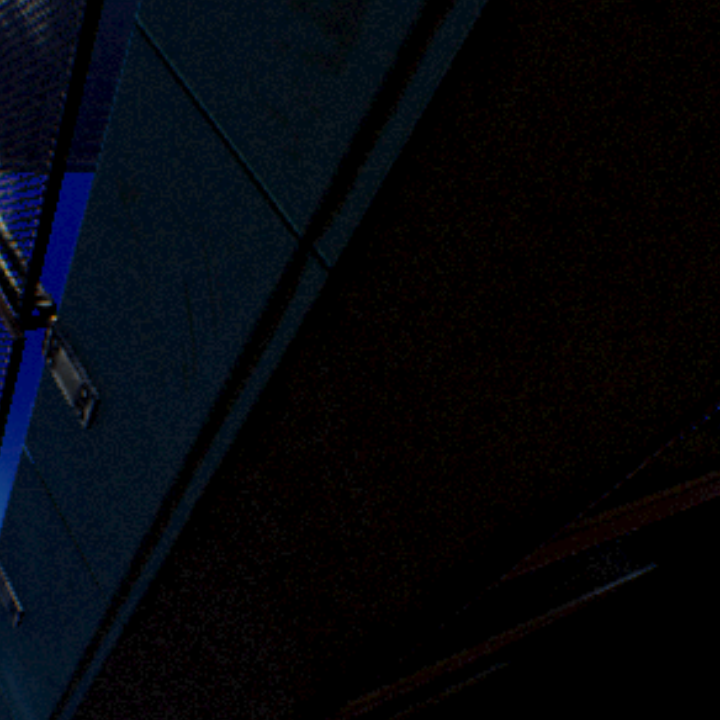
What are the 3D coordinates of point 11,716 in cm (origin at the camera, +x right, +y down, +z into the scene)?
(-307, 312, 633)

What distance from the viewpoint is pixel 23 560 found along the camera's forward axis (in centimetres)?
537

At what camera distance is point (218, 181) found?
122 inches

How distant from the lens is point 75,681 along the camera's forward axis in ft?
16.9

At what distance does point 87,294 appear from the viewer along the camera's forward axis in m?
3.99

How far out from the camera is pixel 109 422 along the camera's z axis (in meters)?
4.06

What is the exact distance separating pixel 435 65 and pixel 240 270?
3.55 feet

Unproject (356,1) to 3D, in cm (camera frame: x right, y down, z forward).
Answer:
(-2, -102, 251)

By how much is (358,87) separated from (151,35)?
1162 mm

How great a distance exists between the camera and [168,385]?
3584 mm

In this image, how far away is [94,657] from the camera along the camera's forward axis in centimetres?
483

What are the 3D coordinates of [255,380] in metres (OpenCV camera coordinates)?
(-0.43, 0.10, 3.17)

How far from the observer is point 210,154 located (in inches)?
122

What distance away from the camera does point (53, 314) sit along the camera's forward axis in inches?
175

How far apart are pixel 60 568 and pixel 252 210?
3.12m

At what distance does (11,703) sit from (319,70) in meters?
6.02
